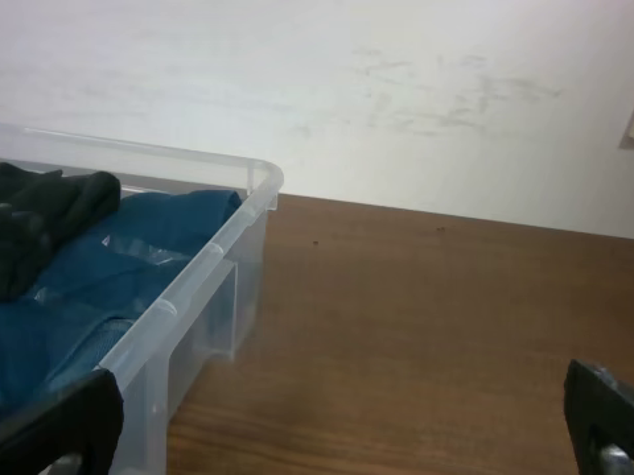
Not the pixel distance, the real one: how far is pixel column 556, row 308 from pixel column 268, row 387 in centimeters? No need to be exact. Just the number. 32
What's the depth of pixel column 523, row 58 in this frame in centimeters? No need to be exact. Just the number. 53
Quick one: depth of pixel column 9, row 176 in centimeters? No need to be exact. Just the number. 32
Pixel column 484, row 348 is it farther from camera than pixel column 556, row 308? No
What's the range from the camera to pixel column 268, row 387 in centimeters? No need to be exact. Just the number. 32
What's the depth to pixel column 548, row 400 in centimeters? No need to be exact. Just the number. 33
